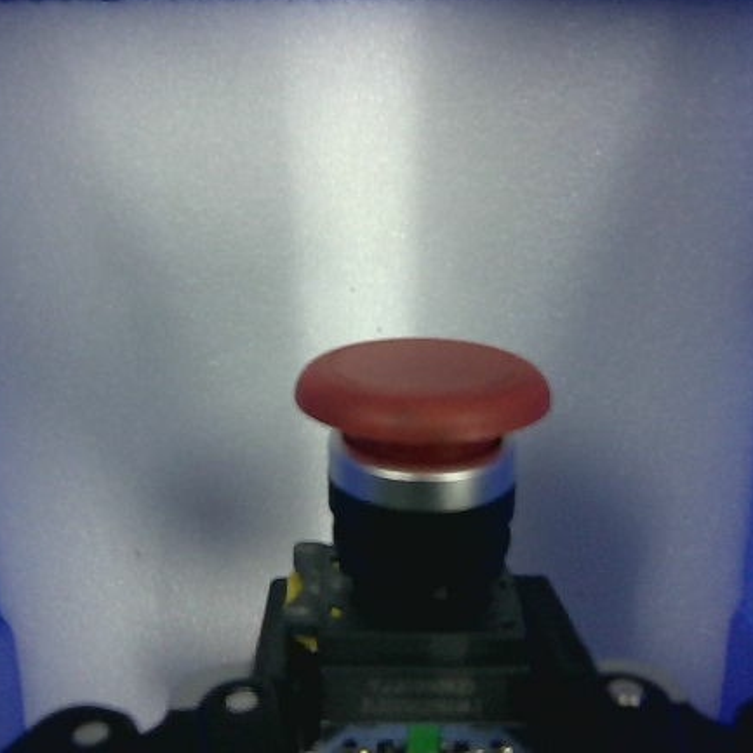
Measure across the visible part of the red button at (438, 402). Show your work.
Real size ≈ 4.1 cm
Edge pixels: (298, 402), (548, 402)
Apparent size = 548 - 298 = 250 px
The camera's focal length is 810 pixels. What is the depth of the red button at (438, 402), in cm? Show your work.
Depth = focal length × real size / apparent size = 810 × 4.1 / 250 = 13.3 cm
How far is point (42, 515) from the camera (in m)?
0.185
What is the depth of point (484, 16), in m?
0.161
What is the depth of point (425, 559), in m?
0.126
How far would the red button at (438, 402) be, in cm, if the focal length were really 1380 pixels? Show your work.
Depth = focal length × real size / apparent size = 1380 × 4.1 / 250 = 22.6 cm
